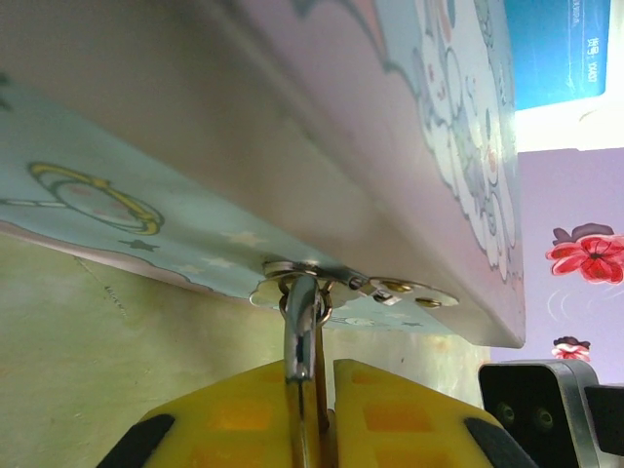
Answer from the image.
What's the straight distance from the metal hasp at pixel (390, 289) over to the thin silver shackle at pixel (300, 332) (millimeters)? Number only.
23

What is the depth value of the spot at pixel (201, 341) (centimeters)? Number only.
10.8

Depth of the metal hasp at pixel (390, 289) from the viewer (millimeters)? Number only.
80

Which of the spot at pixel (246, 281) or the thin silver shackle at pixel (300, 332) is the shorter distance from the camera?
thin silver shackle at pixel (300, 332)

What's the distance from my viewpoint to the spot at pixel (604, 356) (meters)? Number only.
0.510

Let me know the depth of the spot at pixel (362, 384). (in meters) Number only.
0.075

